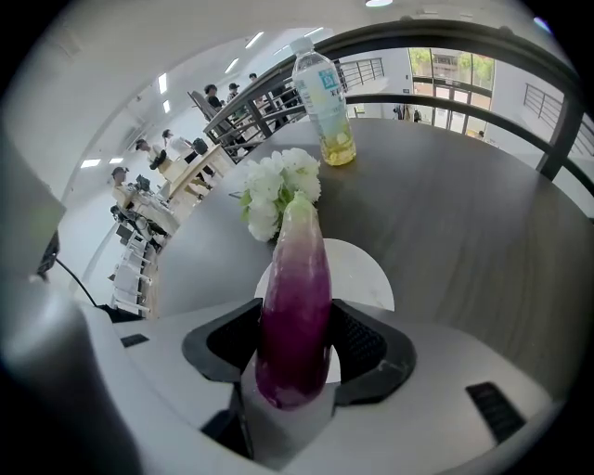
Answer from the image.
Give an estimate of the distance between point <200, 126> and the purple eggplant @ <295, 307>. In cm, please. Roughly 796.0 cm in a straight line.
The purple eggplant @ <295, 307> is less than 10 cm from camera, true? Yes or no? yes
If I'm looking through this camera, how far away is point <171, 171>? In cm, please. Looks like 163.6 cm.
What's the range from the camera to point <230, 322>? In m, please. Approximately 0.062 m.
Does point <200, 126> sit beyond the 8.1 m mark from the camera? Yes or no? no
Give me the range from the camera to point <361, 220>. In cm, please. The camera is 17.8 cm from point <361, 220>.
